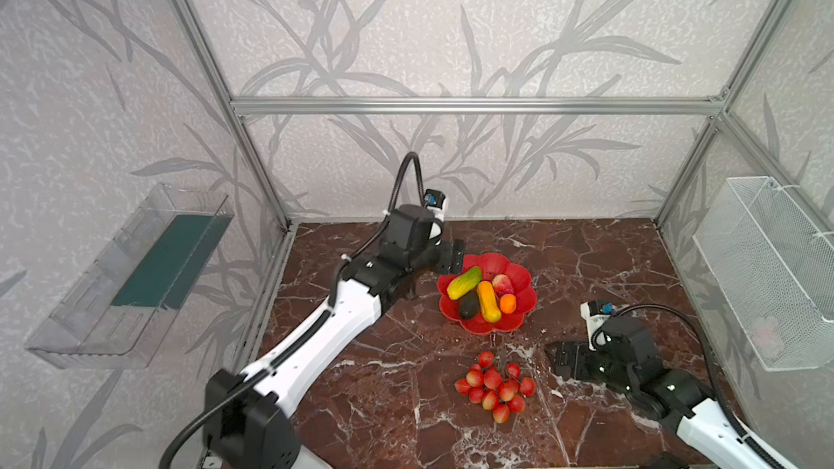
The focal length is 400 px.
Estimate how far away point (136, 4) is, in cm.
70.4
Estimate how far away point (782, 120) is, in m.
0.829
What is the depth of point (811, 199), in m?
0.761
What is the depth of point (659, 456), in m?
0.697
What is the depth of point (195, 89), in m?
0.864
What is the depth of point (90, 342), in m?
0.617
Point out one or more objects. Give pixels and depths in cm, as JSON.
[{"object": "small fake orange", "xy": [507, 303], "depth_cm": 99.8}, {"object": "aluminium frame crossbar", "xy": [650, 105], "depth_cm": 98.7}, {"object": "pink object in basket", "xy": [767, 339], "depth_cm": 74.6}, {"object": "white wire mesh basket", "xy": [791, 317], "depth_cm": 78.2}]
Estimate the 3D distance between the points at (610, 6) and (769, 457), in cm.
84.0
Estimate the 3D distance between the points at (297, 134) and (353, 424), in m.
0.735
